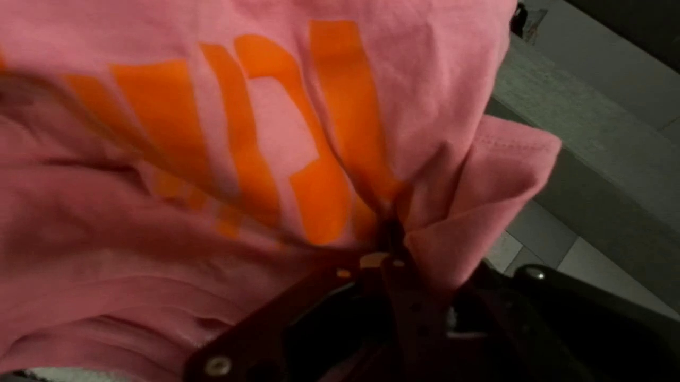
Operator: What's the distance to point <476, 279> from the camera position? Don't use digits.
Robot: twelve centimetres
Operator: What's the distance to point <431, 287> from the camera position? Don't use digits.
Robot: twelve centimetres
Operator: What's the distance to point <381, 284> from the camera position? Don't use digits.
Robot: twelve centimetres
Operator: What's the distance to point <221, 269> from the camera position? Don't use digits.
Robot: fifteen centimetres
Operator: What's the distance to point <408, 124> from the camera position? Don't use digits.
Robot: fourteen centimetres
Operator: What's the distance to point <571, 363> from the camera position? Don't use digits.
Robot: eight centimetres
